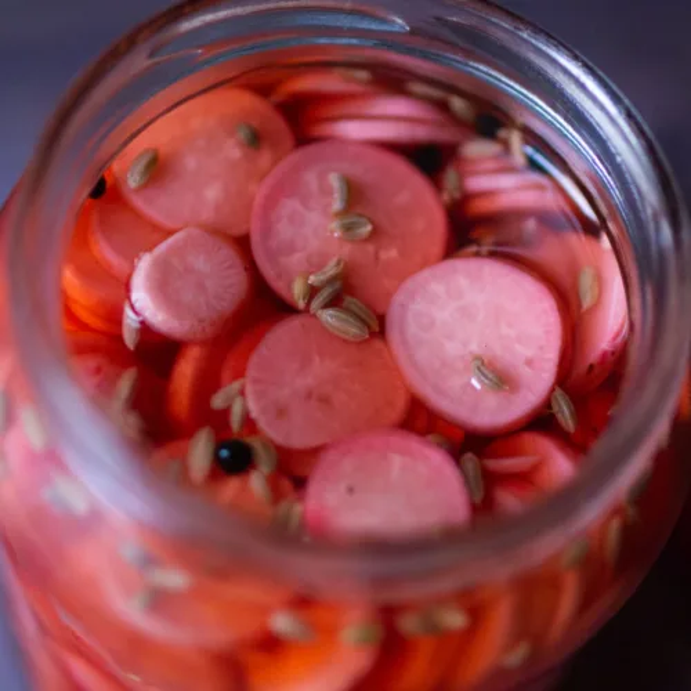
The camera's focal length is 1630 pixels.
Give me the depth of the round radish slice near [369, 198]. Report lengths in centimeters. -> 21.2 centimeters
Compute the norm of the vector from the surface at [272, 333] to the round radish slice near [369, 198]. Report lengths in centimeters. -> 2.4 centimeters
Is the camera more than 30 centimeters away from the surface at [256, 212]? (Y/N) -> N
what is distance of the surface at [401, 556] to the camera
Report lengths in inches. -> 6.5 inches
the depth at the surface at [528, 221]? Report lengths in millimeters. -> 217 millimeters
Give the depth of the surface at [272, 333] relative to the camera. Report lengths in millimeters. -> 201 millimeters
